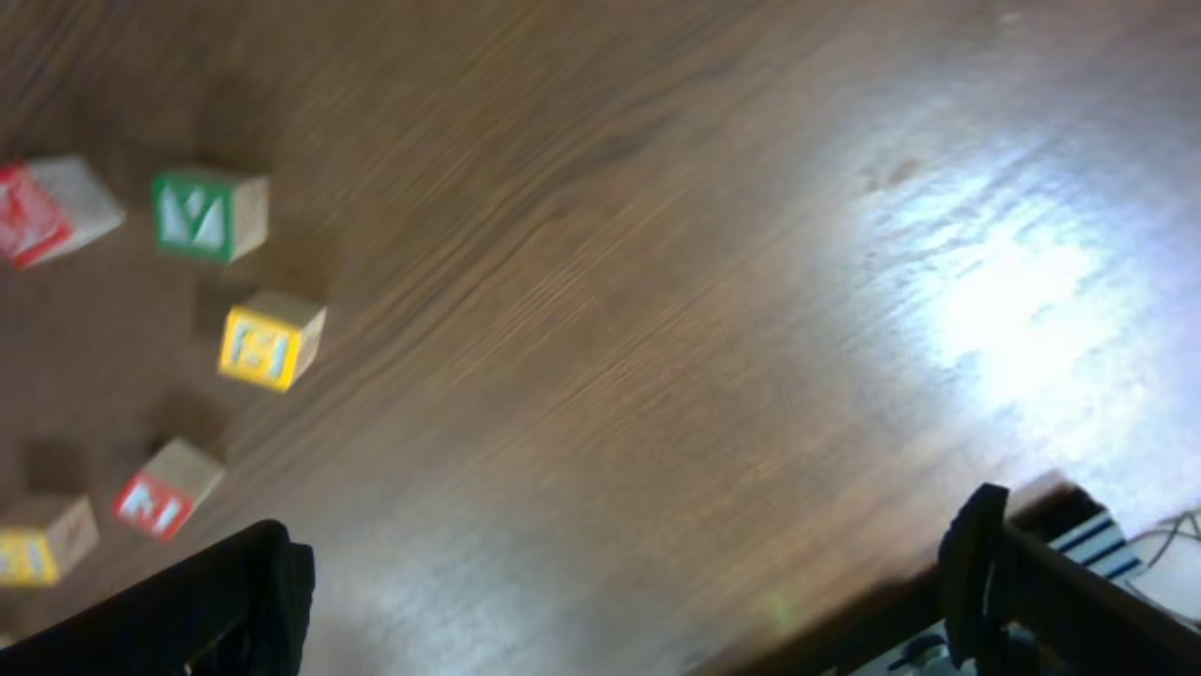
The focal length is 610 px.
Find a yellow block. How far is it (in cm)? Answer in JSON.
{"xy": [30, 571], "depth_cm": 30.5}
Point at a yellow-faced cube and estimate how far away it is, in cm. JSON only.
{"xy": [276, 322], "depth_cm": 26.0}
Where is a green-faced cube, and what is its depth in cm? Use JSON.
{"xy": [211, 199], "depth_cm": 23.7}
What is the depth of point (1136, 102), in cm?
26.8
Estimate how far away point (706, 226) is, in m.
0.281
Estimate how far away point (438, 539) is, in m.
0.346
